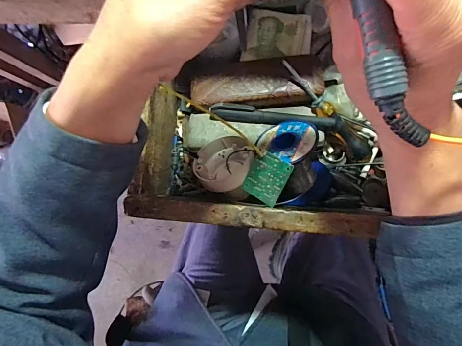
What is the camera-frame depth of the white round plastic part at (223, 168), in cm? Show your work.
Opposite edges: (192, 164), (250, 164)
Physical size parallel to the image plane ≈ 6.1 cm
Size in pixels = 250 - 192 = 58 px
Focal length ≈ 360 px
Distance from the camera = focal length * physical size / size in pixels = 360 * 6.1 / 58 = 37.9 cm
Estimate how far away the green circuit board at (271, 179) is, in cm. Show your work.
Opposite edges: (277, 157), (255, 198)
Physical size parallel to the image plane ≈ 4.4 cm
Size in pixels = sqrt((277 - 255)^2 + (198 - 157)^2) = 47 px
Distance from the camera = focal length * physical size / size in pixels = 360 * 4.4 / 47 = 33.7 cm
